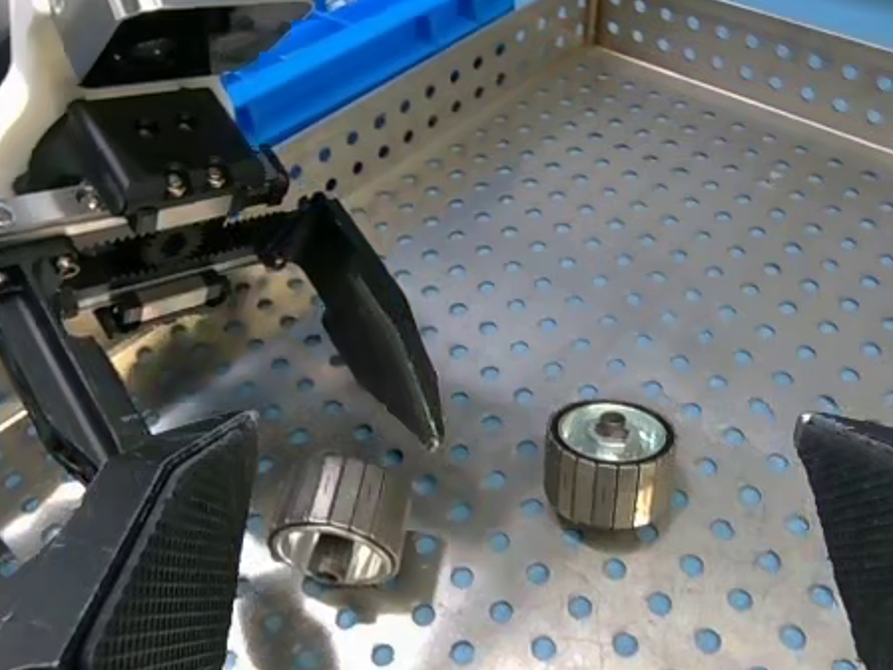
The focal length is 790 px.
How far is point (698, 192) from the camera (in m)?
0.313
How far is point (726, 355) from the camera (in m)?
0.258
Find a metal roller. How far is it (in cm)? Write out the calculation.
Pixel: (606, 449)
Opposite edges: (545, 466), (670, 466)
Size in the image = 670 - 545 = 125 px
True size ≈ 3.3 cm
Depth = focal length * true size / size in the image = 790 * 3.3 / 125 = 20.9 cm
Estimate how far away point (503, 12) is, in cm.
35.9
